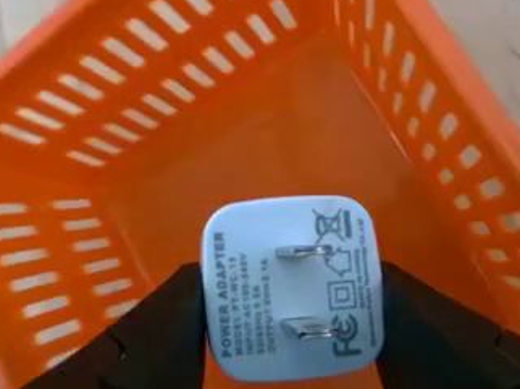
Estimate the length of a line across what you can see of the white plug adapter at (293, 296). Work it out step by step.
Actual span ≈ 3.2 cm
Opposite edges: (284, 198), (302, 378)
Span in pixels = √((302 − 284)² + (378 − 198)²) = 181 px
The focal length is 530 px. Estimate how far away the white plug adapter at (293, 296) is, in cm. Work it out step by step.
Distance from the camera = focal length × actual span / span in pixels = 530 × 3.2 / 181 = 9.4 cm
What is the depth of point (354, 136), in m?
0.14
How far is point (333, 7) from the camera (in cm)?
13.2
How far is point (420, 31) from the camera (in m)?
0.08
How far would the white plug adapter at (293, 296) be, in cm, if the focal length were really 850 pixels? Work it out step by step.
Distance from the camera = focal length × actual span / span in pixels = 850 × 3.2 / 181 = 15.0 cm
